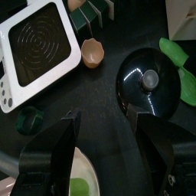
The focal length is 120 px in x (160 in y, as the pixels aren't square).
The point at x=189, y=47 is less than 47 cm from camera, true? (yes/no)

yes

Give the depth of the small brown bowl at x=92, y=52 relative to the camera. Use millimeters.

approximately 274 mm

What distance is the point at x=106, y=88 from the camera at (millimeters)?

approximately 270 mm

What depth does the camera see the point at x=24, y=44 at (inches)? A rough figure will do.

approximately 11 in

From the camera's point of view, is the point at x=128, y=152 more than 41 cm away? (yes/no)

no

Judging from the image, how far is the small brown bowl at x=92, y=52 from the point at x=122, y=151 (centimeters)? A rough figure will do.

approximately 17 cm

